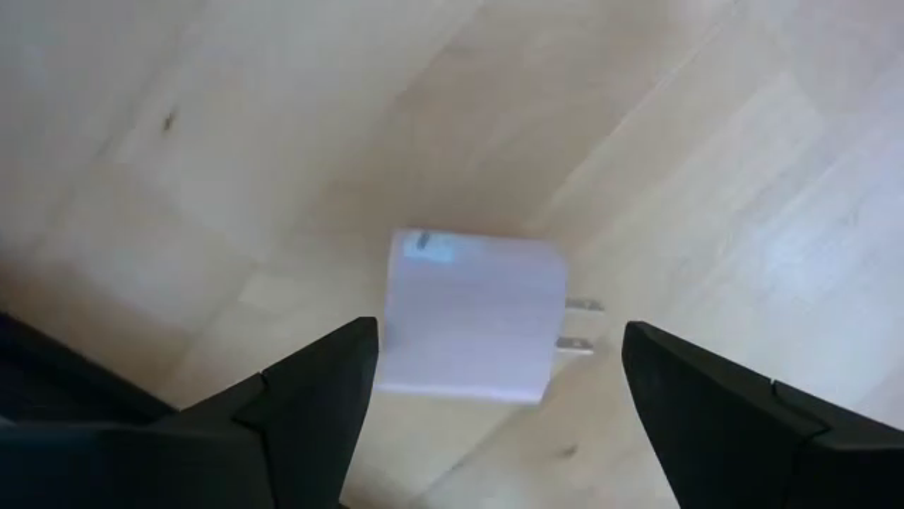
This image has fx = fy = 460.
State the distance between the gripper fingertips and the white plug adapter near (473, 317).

Approximately 13 millimeters.

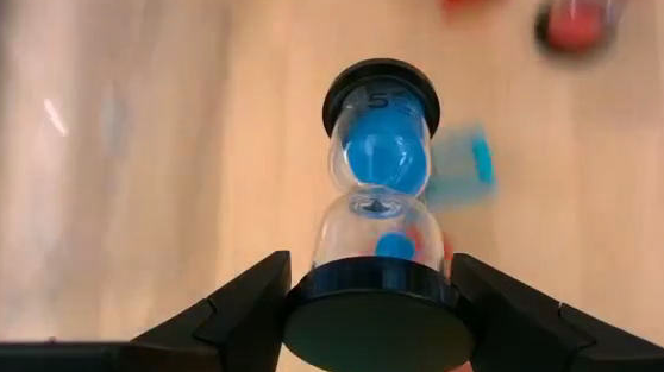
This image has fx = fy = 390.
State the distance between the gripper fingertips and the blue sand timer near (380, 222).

Approximately 20 millimeters.

